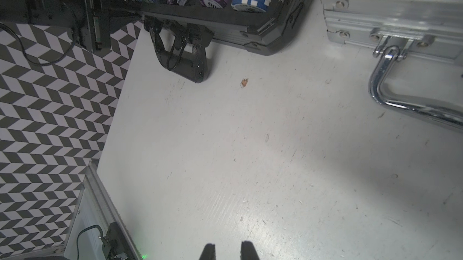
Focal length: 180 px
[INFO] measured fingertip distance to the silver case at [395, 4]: 0.170m
